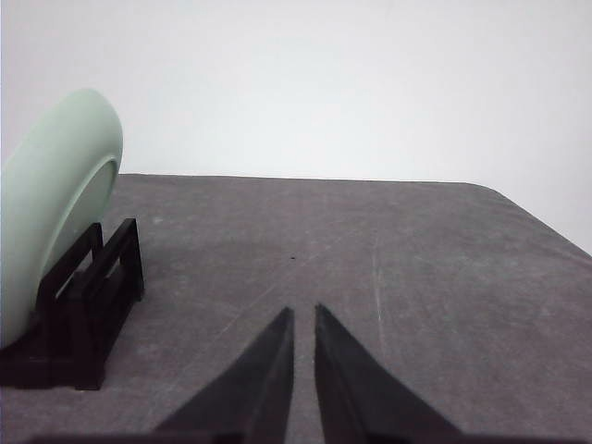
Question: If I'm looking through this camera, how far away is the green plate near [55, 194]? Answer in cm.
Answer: The camera is 23.6 centimetres from the green plate near [55, 194].

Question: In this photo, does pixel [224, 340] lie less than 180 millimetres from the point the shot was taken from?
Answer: no

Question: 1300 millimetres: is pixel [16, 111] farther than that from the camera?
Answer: no

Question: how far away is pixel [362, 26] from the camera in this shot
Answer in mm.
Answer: 655 millimetres, roughly.

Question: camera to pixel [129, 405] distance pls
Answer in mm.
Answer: I'd estimate 278 millimetres.

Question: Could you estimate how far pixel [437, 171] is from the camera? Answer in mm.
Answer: Depth: 755 millimetres.

